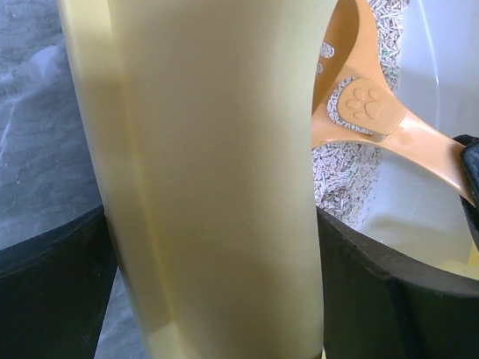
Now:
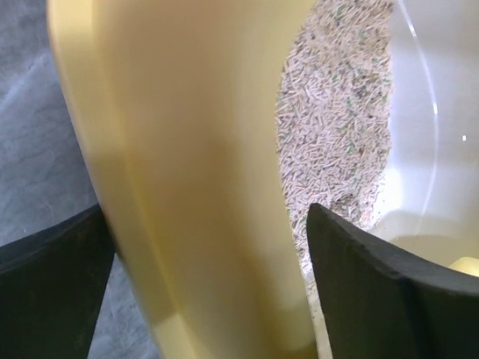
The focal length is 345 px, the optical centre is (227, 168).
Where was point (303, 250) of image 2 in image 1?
hidden
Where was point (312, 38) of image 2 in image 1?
hidden
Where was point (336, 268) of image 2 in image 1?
on the gripper
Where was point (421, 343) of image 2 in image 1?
on the gripper
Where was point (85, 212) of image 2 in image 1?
on the gripper
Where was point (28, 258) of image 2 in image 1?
on the gripper
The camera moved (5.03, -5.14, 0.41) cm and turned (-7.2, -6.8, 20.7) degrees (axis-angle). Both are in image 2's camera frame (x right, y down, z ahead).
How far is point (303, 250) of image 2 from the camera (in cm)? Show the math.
Match in image 1: hidden, so can't triangulate
Estimated depth ≈ 28.4 cm
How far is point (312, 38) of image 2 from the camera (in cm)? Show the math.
Match in image 1: hidden, so can't triangulate
Estimated depth ≈ 24.0 cm
